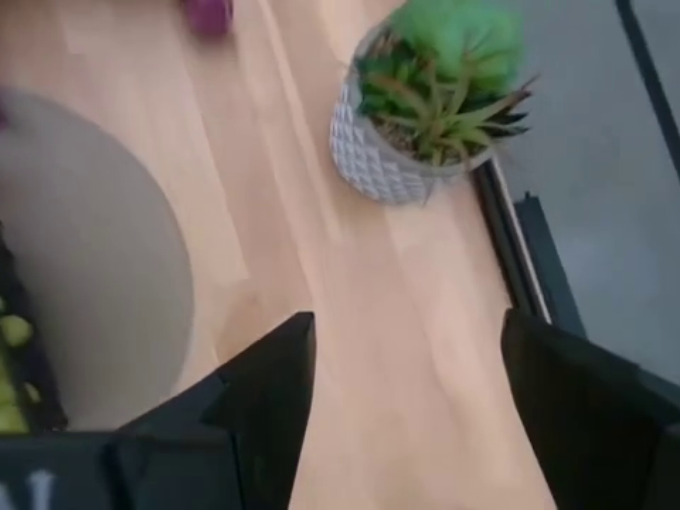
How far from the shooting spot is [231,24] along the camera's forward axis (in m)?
0.432

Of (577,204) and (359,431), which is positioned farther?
(577,204)

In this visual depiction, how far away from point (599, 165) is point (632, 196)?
166mm

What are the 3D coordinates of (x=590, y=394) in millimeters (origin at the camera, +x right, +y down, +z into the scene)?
(38, 21, 68)

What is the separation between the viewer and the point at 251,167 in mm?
419

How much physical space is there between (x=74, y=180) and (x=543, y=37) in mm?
1663

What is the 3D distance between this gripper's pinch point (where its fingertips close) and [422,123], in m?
0.229

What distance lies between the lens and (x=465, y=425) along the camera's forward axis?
0.423m

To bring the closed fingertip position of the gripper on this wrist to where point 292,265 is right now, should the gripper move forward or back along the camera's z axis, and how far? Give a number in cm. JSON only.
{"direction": "forward", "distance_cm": 30.5}

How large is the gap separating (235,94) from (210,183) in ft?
0.289

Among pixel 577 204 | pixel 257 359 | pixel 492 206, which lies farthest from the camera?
pixel 577 204

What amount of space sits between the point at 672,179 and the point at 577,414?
197.4 centimetres

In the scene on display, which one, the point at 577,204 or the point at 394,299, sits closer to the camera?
the point at 394,299

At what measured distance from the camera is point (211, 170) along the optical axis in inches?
16.26

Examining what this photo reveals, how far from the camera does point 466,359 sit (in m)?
0.432

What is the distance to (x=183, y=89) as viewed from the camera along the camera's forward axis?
1.374 ft

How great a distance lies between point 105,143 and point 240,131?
4.46 inches

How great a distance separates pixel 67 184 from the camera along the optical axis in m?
0.390

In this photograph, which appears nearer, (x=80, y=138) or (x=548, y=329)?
(x=548, y=329)

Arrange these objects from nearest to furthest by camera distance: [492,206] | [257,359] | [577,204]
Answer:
[257,359]
[492,206]
[577,204]

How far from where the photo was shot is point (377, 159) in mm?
337

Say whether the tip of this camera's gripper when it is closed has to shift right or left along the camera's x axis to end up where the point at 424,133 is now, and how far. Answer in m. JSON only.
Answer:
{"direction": "right", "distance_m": 0.042}

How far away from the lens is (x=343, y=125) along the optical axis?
0.354 m

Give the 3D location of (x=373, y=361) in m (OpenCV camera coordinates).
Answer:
(0.031, 0.096, 0.415)

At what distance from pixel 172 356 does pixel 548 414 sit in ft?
1.162

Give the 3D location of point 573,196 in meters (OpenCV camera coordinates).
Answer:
(0.798, -0.201, 1.529)

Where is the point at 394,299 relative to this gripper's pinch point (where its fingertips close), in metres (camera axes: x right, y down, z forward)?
(0.036, 0.024, 0.318)
